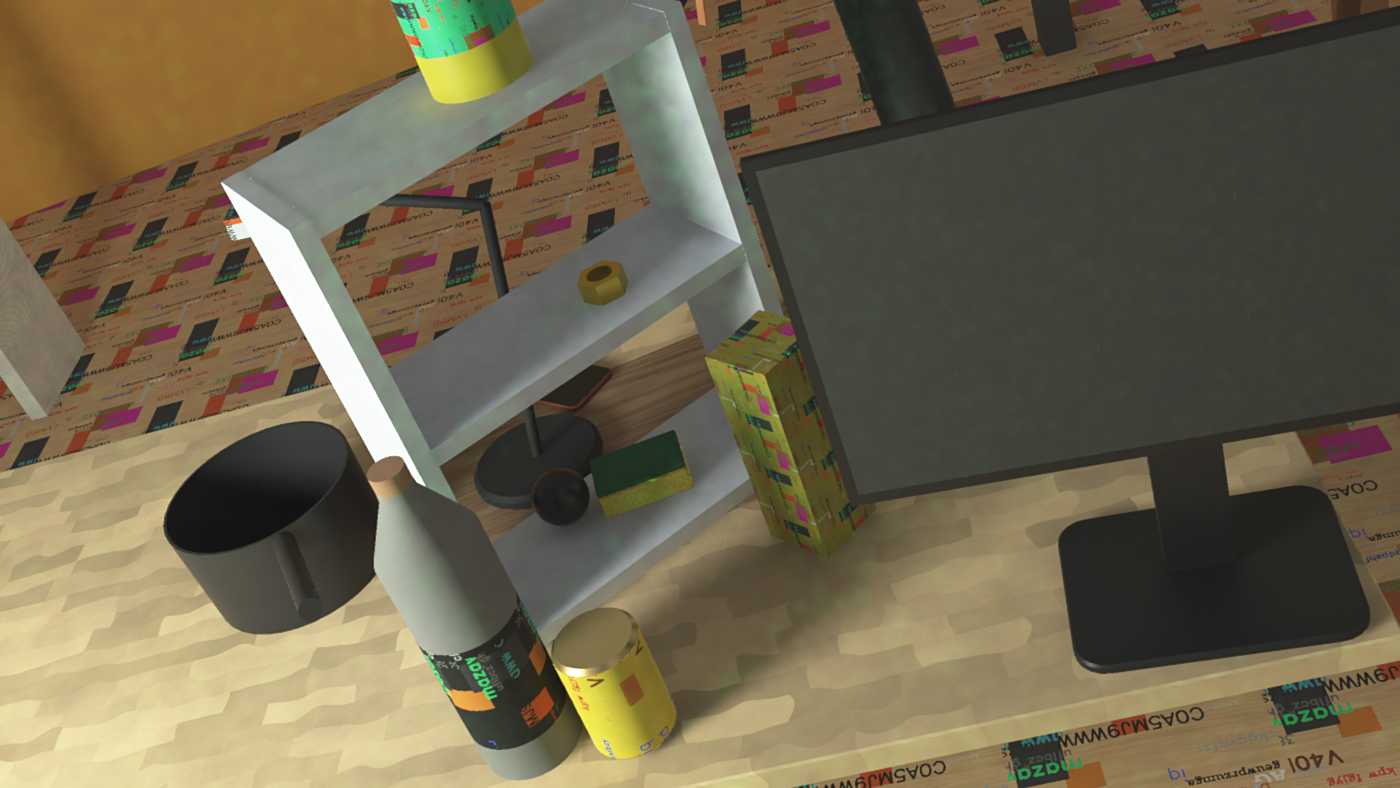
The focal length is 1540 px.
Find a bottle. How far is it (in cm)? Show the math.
Location: (471, 625)
Opposite edges: (416, 640), (514, 589)
Apparent size = sqrt((514 - 416)**2 + (640 - 589)**2) = 110 px
Actual size ~ 8.5 cm
Distance from the camera = focal length * actual size / apparent size = 1540 * 8.5 / 110 = 119.0 cm
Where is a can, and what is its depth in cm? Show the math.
Location: (614, 683)
Opposite edges: (580, 614), (649, 752)
Apparent size = sqrt((649 - 580)**2 + (752 - 614)**2) = 154 px
Actual size ~ 12.6 cm
Distance from the camera = focal length * actual size / apparent size = 1540 * 12.6 / 154 = 126.0 cm
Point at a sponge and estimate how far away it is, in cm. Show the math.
Location: (640, 474)
Opposite edges: (595, 490), (684, 458)
Apparent size = sqrt((684 - 595)**2 + (490 - 458)**2) = 95 px
Actual size ~ 9.1 cm
Distance from the camera = focal length * actual size / apparent size = 1540 * 9.1 / 95 = 147.5 cm
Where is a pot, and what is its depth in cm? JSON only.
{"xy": [262, 505], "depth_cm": 166.9}
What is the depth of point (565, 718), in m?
1.28
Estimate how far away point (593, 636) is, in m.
1.23
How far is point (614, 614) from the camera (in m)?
1.25
